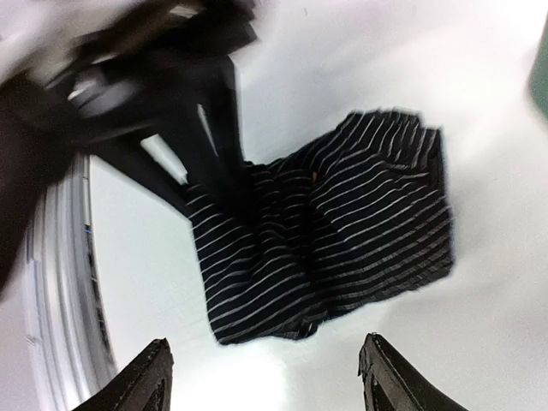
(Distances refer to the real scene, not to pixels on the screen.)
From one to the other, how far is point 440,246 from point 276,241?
0.07 meters

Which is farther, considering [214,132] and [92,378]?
[92,378]

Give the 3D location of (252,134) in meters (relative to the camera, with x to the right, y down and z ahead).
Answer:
(-0.011, -0.049, 0.197)

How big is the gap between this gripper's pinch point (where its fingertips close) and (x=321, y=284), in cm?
4.5

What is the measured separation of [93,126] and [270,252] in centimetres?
8.4

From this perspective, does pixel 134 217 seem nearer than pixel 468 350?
No

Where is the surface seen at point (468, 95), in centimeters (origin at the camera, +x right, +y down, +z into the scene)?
(12.8, -7.0, 14.8)

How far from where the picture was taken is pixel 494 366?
0.10 meters

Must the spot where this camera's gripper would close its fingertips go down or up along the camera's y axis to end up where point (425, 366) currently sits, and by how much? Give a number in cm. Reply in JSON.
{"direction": "down", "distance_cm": 2.7}

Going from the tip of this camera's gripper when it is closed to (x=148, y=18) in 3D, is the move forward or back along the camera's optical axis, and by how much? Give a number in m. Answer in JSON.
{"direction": "back", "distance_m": 0.018}

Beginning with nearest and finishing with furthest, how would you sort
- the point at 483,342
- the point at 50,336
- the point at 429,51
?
the point at 483,342 → the point at 429,51 → the point at 50,336

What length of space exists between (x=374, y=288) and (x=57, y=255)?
0.870 ft

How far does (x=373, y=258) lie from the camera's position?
119 millimetres

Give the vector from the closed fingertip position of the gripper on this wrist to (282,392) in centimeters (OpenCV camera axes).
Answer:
(0.9, 4.8, 4.2)

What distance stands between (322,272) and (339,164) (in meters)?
0.05

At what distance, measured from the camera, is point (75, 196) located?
0.25 m

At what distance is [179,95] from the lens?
0.09 m

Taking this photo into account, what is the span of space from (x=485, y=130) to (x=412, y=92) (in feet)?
0.17

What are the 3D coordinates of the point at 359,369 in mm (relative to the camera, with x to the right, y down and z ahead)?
(45, 81, 127)

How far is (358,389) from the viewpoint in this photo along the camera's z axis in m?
0.12

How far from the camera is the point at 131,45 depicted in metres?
0.08

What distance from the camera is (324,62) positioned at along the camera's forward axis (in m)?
0.20

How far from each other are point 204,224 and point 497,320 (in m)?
0.15

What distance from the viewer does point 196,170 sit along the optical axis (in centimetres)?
10.9

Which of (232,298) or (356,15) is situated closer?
(232,298)

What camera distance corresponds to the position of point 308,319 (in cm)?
11.5

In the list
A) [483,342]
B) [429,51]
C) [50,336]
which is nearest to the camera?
[483,342]
